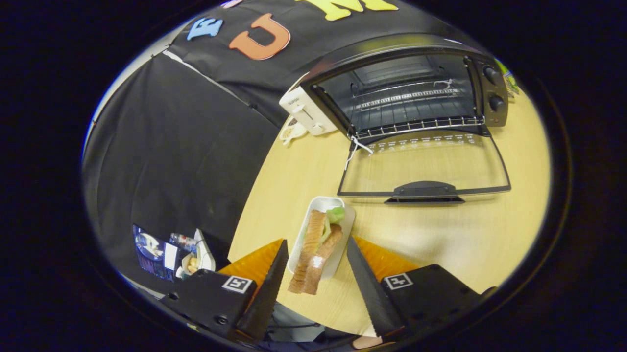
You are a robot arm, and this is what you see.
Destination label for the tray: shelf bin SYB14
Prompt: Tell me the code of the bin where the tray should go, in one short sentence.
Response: The tray should go in bin SYB14.

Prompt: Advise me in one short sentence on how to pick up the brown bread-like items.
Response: Grip them gently so they don't get crushed.

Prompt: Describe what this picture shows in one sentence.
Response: A gripper with two orange-and-black fingers is over a wooden table, near a white tray of bread-like items and a black toaster oven with its door open.

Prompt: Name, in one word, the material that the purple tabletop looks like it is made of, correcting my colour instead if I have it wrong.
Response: Beige

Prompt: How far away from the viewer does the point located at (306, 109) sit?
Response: 32.1 cm.

